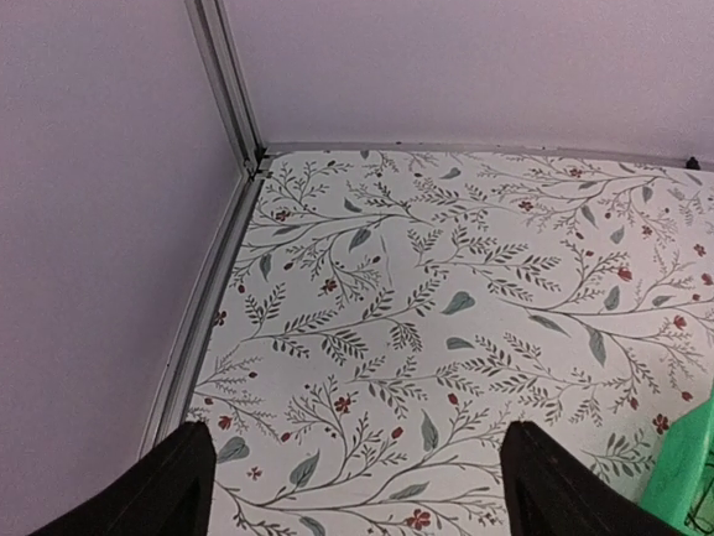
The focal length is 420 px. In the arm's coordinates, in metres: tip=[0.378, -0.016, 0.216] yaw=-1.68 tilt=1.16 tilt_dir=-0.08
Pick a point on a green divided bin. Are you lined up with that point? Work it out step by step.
Green divided bin: at (677, 480)
Going straight down, the gripper lands at: (381, 504)
Error right in the image ≈ 0.191 m
Error up in the image ≈ -0.023 m (as if seen from straight overhead; perspective puts the point's pixel above the landing spot)
Image right, in the arm's axes = (cos(yaw), sin(yaw)) = (cos(-1.68), sin(-1.68)) = (-0.109, -0.994)
Image up, in the arm's axes = (-sin(yaw), cos(yaw)) = (0.994, -0.109)
Move = error right · image right + error up · image up = 0.191 · (-0.109, -0.994) + (-0.023) · (0.994, -0.109) = (-0.044, -0.187) m
Target = tip + move = (0.378, -0.016) + (-0.044, -0.187) = (0.334, -0.203) m
Length of the move = √((-0.044)² + (-0.187)²) = 0.192 m
Lined up (within 0.02 m)? 0.192 ≥ 0.02, so no
